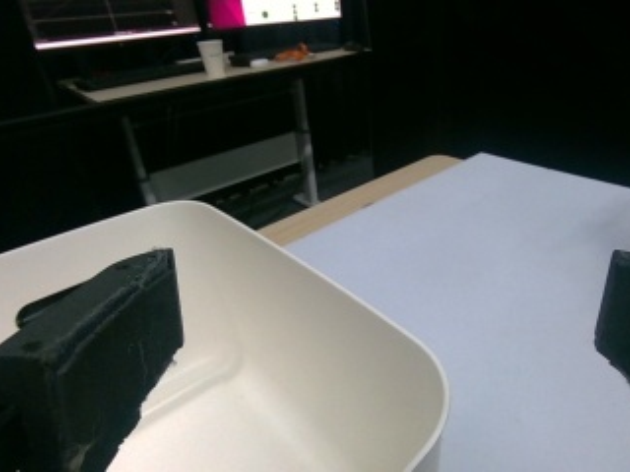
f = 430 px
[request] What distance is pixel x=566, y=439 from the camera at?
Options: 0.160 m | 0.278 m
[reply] 0.278 m
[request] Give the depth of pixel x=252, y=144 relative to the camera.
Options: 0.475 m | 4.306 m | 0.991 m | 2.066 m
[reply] 2.066 m
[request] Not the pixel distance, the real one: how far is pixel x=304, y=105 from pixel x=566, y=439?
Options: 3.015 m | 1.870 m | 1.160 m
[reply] 1.870 m
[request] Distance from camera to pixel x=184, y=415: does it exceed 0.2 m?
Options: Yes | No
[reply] Yes
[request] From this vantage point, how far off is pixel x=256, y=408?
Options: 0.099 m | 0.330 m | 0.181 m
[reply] 0.330 m
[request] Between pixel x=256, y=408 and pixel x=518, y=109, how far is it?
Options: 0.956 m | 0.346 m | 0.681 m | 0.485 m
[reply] 0.956 m
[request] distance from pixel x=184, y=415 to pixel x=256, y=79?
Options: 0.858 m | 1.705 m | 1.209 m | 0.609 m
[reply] 1.209 m
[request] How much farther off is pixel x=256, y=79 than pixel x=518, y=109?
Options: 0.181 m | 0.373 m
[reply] 0.373 m
